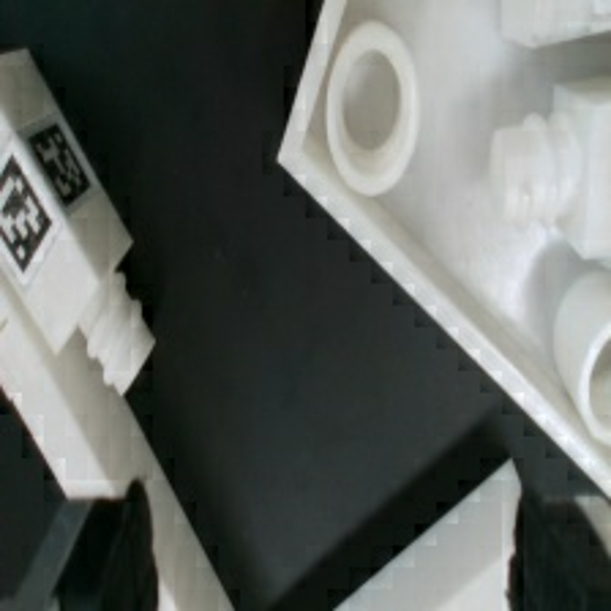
Q: Could you work out the distance between the loose leg near column 50, row 205 and the corner socket near column 369, row 110? Use a full sentence.
A: The distance separating the loose leg near column 50, row 205 and the corner socket near column 369, row 110 is roughly 12.8 cm.
Q: Give me the range from the camera to the point at column 323, row 189. Use a full sentence.
A: The estimated depth of the point at column 323, row 189 from the camera is 15.8 cm.
Q: Please report how much more distance separates the camera from the point at column 148, row 315 than from the corner socket near column 369, row 110. Use a full sentence.
A: In this image, the point at column 148, row 315 is behind the corner socket near column 369, row 110 by roughly 3.0 cm.
Q: Straight-line distance, the point at column 113, row 394 to the point at column 115, row 353? Use a full sentence.
A: A straight line from the point at column 113, row 394 to the point at column 115, row 353 would be 2.5 cm long.
